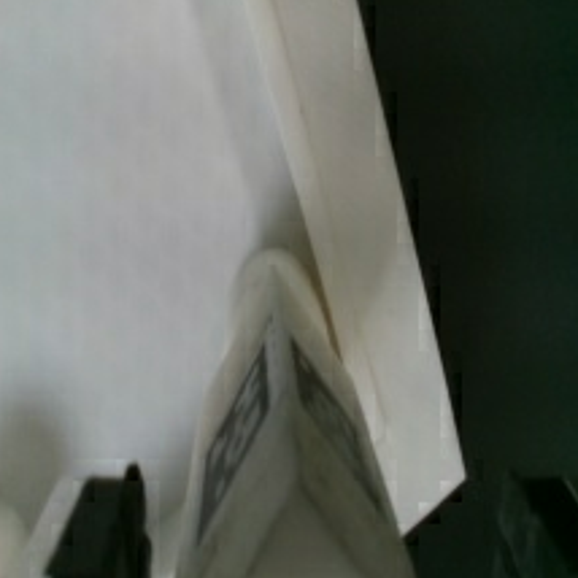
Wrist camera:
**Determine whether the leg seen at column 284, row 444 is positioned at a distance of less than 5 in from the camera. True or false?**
True.

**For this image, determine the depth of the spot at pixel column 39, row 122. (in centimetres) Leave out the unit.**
14

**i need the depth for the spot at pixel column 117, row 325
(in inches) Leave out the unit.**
6

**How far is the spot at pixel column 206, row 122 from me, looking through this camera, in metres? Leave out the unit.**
0.14

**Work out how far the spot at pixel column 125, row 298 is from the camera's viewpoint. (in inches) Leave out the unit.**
6

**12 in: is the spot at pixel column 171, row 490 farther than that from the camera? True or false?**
False.

